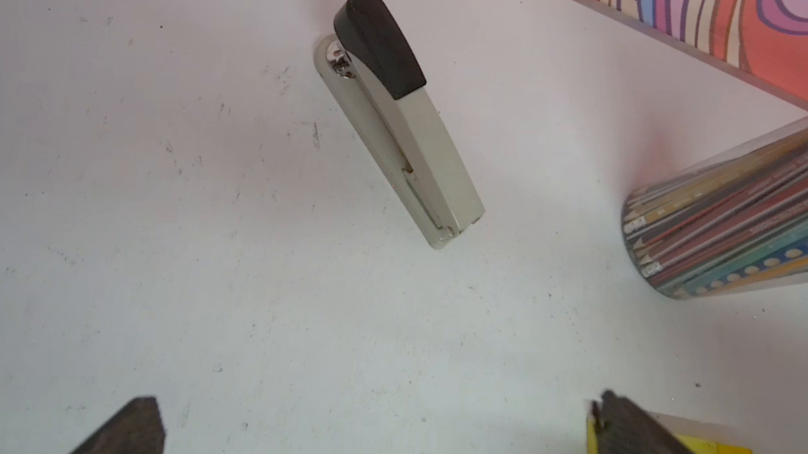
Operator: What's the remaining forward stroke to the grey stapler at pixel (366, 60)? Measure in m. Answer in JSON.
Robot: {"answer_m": 0.198}
